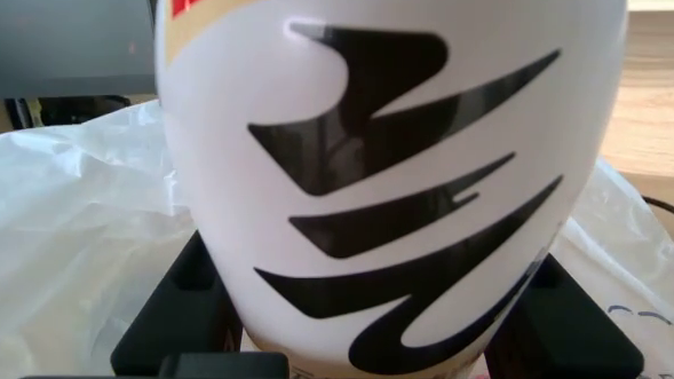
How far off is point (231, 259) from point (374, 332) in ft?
0.094

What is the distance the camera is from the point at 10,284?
11.3 centimetres

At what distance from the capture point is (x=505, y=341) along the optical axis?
8.1 cm

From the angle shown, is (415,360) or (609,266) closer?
(415,360)

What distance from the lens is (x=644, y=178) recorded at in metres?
0.335

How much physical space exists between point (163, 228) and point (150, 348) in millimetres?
86

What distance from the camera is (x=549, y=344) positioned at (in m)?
0.067

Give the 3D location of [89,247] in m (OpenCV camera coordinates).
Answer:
(-0.087, 0.021, 0.129)

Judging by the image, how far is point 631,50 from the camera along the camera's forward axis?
0.300 m

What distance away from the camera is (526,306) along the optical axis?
2.95 inches

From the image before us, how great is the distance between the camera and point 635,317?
0.452 feet

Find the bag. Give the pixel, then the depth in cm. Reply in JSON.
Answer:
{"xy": [65, 224], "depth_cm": 10.8}

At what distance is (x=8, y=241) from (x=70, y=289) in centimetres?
5.6

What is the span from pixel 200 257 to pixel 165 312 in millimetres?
18

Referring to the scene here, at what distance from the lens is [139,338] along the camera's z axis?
6.8 centimetres

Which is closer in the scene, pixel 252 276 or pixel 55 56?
pixel 252 276

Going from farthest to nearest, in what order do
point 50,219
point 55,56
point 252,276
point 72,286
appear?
point 55,56, point 72,286, point 50,219, point 252,276

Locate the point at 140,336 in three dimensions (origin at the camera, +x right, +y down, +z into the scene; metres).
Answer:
(-0.037, 0.027, 0.068)
